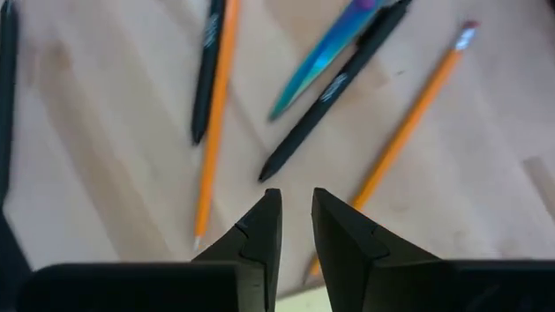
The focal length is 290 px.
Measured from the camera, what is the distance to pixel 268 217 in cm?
8.0

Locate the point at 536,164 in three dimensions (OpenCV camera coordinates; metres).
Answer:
(0.153, 0.005, 0.169)

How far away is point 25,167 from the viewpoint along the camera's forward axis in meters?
0.201

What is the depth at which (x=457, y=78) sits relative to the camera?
173 mm

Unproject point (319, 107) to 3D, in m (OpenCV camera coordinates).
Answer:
(0.025, -0.030, 0.174)

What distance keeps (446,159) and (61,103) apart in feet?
0.845

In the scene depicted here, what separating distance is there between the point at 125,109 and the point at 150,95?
0.066 feet

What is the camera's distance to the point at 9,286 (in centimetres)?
20.2

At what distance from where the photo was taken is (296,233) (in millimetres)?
183

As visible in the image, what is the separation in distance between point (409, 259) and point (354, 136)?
0.127m

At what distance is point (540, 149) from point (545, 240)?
5.4 cm

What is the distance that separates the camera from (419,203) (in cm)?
17.6

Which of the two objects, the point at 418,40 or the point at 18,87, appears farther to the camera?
the point at 18,87

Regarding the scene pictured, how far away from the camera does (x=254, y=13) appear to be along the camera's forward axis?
0.184 m

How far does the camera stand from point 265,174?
0.588 feet

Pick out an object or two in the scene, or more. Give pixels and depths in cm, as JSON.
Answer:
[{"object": "black pen", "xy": [333, 86], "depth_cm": 17.2}, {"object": "orange pencil", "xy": [408, 126], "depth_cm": 17.4}]

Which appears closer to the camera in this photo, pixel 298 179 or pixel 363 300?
pixel 363 300
